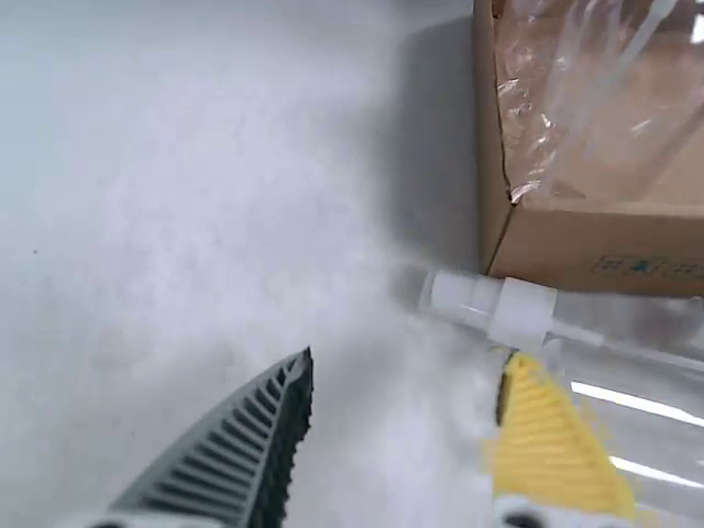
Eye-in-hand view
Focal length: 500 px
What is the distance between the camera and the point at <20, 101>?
around 21.8 cm
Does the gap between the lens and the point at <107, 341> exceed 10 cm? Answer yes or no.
yes
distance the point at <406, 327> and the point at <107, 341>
around 10.3 cm
